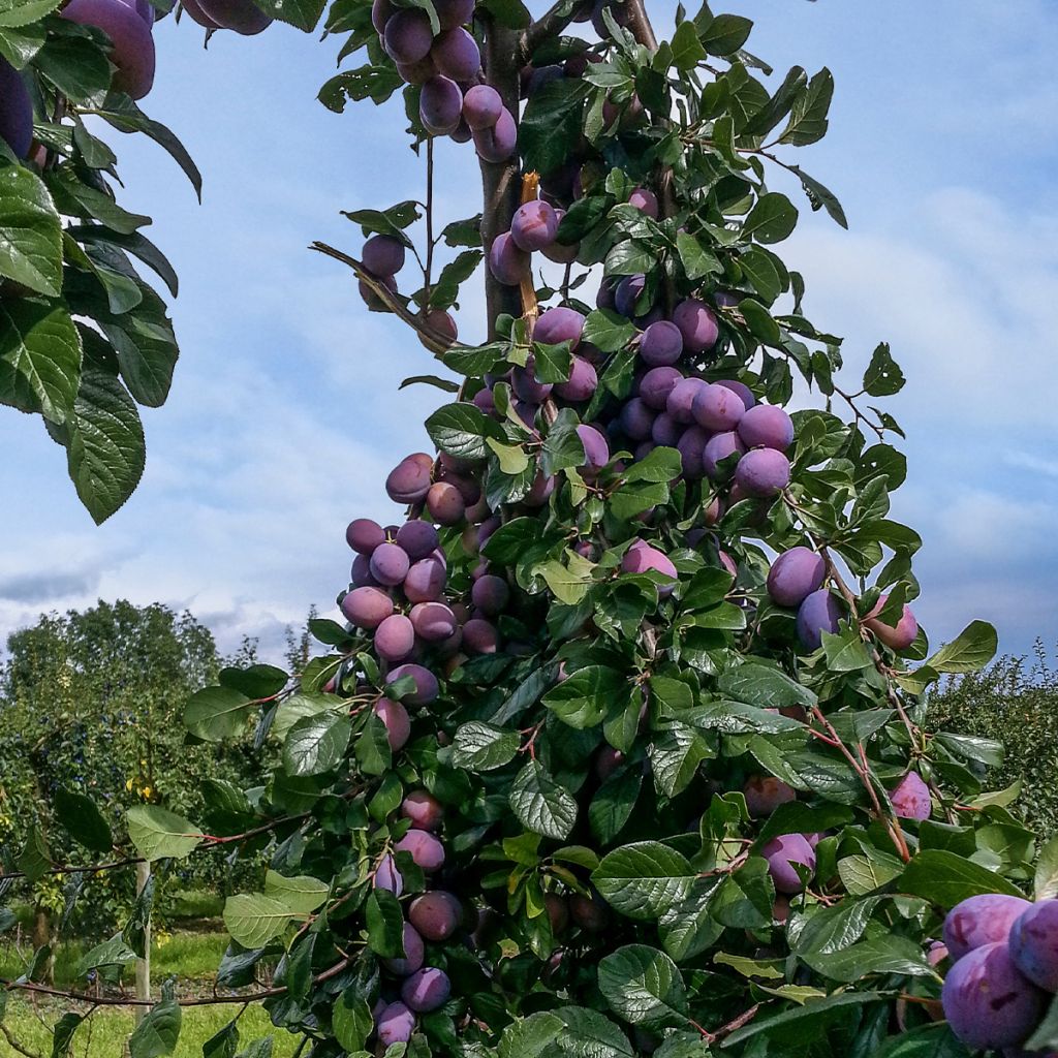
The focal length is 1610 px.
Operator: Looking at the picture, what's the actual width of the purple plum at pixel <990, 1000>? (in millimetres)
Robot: about 43 mm
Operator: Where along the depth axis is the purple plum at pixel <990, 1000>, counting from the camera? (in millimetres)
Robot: about 756 mm
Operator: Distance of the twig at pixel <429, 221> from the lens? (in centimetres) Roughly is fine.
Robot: about 145 cm
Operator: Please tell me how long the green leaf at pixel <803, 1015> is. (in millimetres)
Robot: about 85 mm
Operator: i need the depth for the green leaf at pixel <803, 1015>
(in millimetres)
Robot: about 820 mm
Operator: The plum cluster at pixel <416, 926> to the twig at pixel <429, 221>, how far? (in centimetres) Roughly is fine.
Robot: about 63 cm
